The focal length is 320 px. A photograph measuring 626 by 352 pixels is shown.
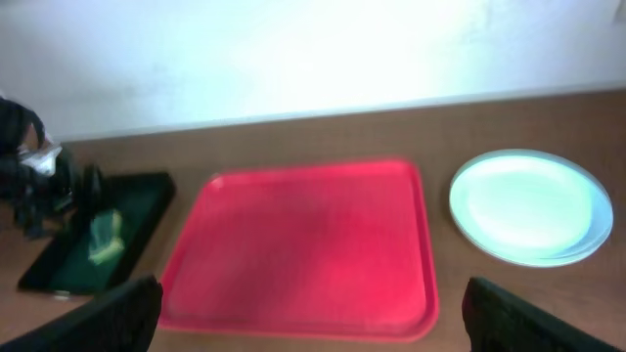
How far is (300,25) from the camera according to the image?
1.978ft

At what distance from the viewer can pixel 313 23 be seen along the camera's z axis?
59.6 centimetres

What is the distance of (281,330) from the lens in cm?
40.9

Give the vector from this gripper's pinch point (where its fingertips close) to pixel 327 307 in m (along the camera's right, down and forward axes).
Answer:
(0.023, 0.139, 0.321)

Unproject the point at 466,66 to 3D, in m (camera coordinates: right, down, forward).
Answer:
(0.301, -0.208, 0.608)

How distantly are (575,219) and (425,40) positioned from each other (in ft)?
1.239

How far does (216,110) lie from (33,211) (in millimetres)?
424

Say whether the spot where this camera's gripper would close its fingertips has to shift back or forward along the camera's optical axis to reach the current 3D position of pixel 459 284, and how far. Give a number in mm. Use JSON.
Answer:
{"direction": "forward", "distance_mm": 306}

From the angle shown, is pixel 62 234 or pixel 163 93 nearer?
pixel 62 234

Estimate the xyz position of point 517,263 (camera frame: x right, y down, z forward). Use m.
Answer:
(0.261, 0.112, 0.396)

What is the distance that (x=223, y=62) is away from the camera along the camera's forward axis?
68.5cm

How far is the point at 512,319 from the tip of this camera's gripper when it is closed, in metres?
0.052

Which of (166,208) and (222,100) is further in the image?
(222,100)

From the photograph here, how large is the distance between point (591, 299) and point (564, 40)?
17.31 inches

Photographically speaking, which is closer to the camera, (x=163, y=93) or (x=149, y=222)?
(x=149, y=222)

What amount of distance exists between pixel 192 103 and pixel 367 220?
1.753 feet

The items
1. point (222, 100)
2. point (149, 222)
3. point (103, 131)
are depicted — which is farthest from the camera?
point (103, 131)

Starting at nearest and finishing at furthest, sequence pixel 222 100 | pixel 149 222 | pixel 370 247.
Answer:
pixel 370 247, pixel 149 222, pixel 222 100

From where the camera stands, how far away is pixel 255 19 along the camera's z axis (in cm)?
60.7

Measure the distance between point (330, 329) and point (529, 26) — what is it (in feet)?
1.932

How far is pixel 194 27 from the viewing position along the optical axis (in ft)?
2.096

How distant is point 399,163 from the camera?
0.552 meters

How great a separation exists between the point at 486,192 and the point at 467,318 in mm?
441

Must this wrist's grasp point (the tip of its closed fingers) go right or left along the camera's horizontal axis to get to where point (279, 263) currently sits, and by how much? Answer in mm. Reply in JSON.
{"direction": "left", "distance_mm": 47}

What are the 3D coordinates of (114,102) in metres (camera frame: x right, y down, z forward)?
(-0.507, -0.189, 0.818)

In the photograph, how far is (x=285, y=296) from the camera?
0.441 metres

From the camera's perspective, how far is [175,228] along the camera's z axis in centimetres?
58.8
